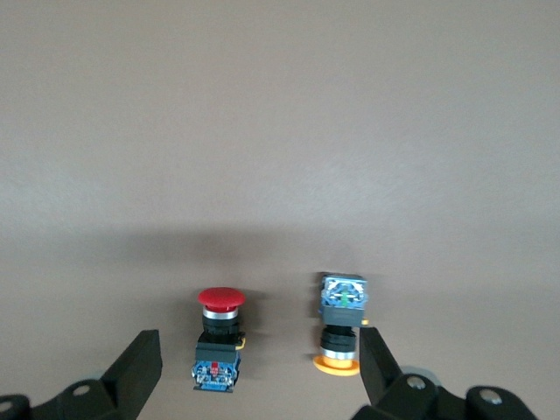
Q1. Which is at a greater distance from the camera, the spot at pixel x=528, y=388 or the spot at pixel x=137, y=348?
A1. The spot at pixel x=528, y=388.

Q2. I'd like to know the distance between the spot at pixel x=196, y=326 and the spot at pixel x=394, y=111. Give it in centimeters. Round it.
A2. About 25 centimetres.

Q3. How much distance separates the camera from the spot at pixel x=351, y=363? Give it in centimeters. Round it.
A3. About 26 centimetres.

Q4. Compute the depth of the spot at pixel x=196, y=326 in camera coordinates. Give it in centimeters. Round it.
A4. About 29 centimetres.

